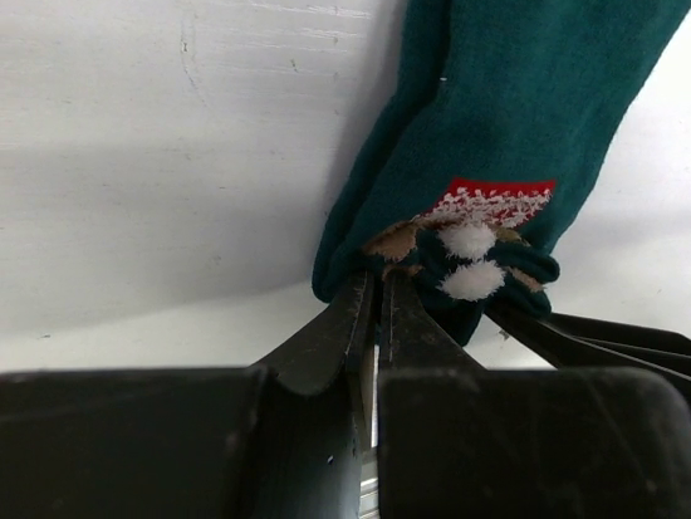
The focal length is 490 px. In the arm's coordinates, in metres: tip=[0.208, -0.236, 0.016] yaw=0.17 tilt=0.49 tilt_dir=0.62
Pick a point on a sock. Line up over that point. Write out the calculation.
Sock: at (568, 6)
Spot straight below the gripper: (368, 258)
Offset right in the picture: about 0.050 m
Offset up in the picture: about 0.073 m
Picture right, in the arm's axes = (cos(yaw), sin(yaw)) = (cos(0.17), sin(0.17)) = (0.986, 0.169)
Picture up, in the arm's axes = (-sin(yaw), cos(yaw)) = (-0.169, 0.986)
Move = offset right * picture right + offset up * picture up = 0.050 * (0.986, 0.169) + 0.073 * (-0.169, 0.986) = (0.037, 0.080) m
New position = tip + move = (0.208, -0.236) + (0.037, 0.080) = (0.245, -0.156) m
Length of the move = sqrt(0.037^2 + 0.080^2) = 0.088 m
Already lined up (within 0.02 m)? 0.088 >= 0.02, so no
